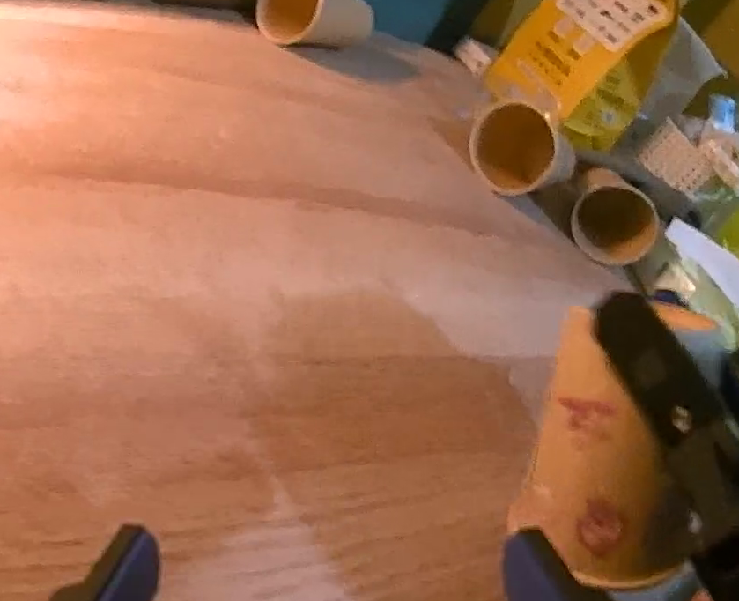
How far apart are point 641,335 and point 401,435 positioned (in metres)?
0.109

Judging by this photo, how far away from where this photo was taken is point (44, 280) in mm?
172

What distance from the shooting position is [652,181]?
1.615 feet

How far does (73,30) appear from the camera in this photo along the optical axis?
293 millimetres

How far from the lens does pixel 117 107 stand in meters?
0.259

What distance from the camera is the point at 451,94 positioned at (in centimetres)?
53.6

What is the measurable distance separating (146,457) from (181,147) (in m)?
0.171

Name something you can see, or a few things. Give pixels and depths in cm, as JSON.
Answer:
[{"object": "round wooden table", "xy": [21, 266], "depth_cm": 17.0}]

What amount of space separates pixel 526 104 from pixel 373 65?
167 millimetres

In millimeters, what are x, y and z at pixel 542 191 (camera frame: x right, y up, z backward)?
(156, 102, -467)

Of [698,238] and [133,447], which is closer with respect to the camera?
[133,447]

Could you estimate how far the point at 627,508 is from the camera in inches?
5.42

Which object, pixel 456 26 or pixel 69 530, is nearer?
pixel 69 530

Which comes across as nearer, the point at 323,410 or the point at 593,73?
the point at 323,410

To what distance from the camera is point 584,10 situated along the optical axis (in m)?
0.503

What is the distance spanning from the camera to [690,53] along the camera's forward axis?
0.520m

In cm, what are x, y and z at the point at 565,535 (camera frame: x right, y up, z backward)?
(6.3, -7.1, -15.0)

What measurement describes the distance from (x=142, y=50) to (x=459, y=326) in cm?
26.9
